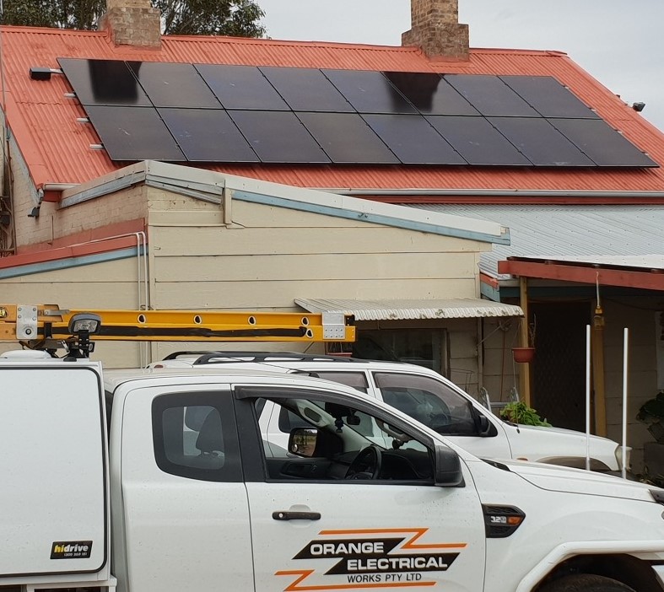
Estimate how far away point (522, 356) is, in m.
11.562
